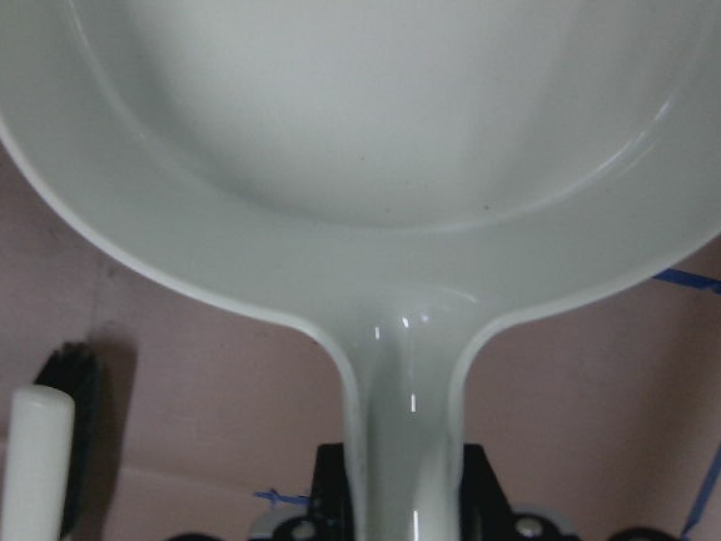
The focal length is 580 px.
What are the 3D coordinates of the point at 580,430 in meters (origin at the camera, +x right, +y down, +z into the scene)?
(0.169, 0.123, 0.449)

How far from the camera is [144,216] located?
157mm

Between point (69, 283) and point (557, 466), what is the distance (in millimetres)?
390

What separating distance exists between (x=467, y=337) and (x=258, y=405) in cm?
32.1

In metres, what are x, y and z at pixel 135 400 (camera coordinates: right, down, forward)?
(-0.167, 0.097, 0.433)

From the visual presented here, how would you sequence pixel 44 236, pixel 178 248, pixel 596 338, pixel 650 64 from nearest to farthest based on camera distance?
pixel 178 248 < pixel 650 64 < pixel 44 236 < pixel 596 338

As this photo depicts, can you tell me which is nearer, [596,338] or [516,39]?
[516,39]

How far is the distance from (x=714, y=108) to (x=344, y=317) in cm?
11.6

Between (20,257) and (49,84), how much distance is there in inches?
11.67

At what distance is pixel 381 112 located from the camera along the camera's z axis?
192mm

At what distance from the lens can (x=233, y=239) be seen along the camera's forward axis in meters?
0.17

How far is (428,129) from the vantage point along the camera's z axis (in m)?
0.19

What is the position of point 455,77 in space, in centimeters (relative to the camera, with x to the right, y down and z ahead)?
(3.1, -6.3, 18.9)

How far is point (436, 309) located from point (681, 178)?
0.07 m

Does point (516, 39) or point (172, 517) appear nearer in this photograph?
point (516, 39)

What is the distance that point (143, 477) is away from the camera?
0.45m

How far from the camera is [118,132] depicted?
0.17 metres

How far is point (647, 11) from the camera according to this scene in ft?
0.56

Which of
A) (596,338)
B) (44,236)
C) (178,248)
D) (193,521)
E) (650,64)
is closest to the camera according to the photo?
(178,248)

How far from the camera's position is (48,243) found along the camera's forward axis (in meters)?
0.40

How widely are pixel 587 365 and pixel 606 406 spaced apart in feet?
0.13

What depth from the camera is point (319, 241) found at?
0.18m

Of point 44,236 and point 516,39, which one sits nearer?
point 516,39
